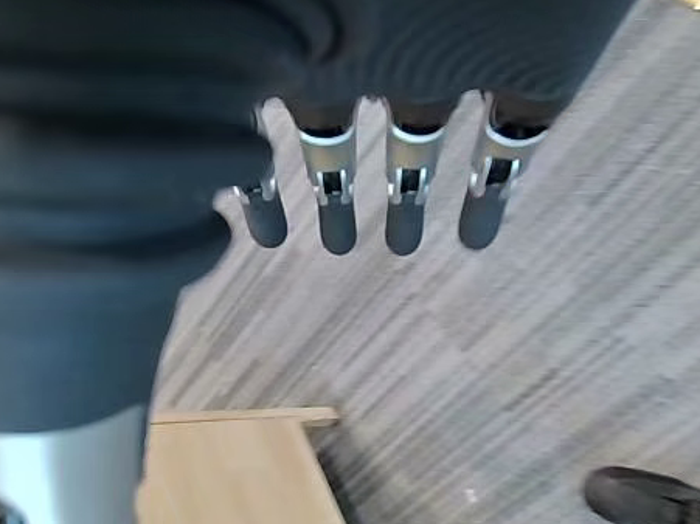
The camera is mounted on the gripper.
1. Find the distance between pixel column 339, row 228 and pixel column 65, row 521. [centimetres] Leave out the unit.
13.0
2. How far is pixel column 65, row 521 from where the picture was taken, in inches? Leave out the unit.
2.5
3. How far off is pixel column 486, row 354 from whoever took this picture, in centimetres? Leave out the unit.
67.1
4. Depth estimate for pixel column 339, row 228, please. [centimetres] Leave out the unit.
17.9
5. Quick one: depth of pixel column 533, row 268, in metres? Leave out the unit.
0.655
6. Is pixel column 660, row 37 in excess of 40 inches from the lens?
no
